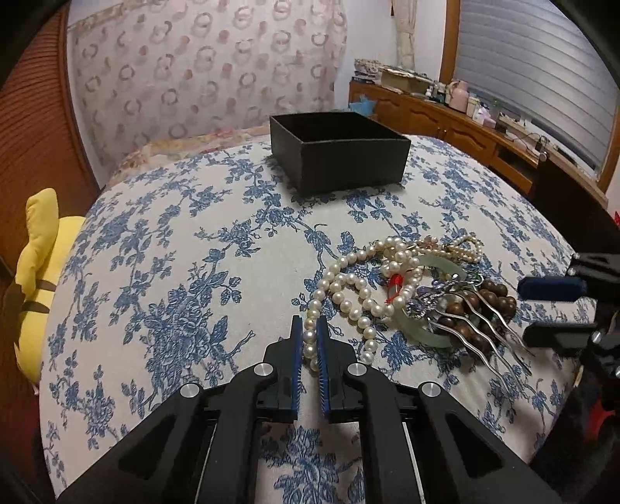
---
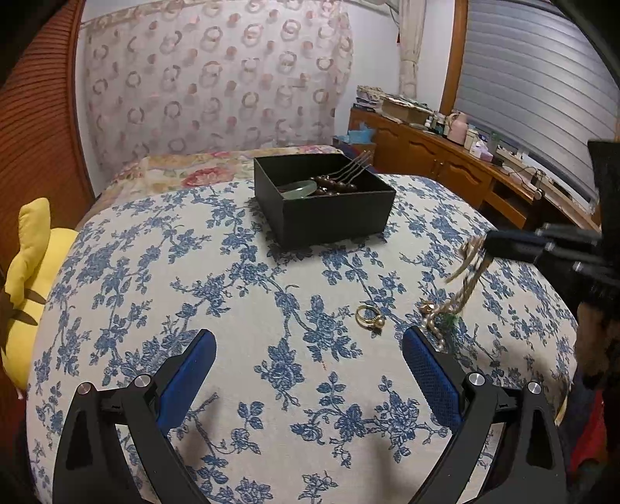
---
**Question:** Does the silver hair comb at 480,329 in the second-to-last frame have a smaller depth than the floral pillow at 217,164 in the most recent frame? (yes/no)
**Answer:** yes

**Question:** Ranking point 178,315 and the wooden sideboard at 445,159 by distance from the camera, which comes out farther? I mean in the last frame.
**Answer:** the wooden sideboard at 445,159

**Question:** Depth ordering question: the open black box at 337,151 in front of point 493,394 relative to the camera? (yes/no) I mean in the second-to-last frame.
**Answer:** no

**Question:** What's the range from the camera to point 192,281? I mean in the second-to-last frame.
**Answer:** 159 mm

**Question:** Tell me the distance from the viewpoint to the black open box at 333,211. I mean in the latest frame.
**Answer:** 224 mm

